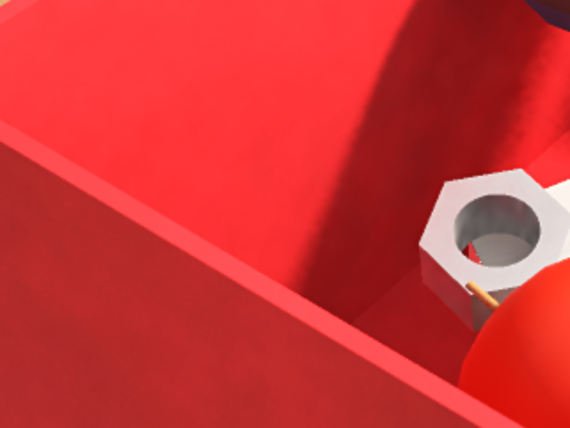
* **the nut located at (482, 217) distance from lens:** 55.5cm
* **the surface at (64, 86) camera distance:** 47.8cm
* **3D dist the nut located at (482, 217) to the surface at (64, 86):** 14.0cm
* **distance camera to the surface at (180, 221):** 55.4cm
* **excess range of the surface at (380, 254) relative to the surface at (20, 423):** 20.3cm
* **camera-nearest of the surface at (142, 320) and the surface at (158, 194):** The surface at (142, 320)
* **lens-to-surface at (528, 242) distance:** 55.9cm
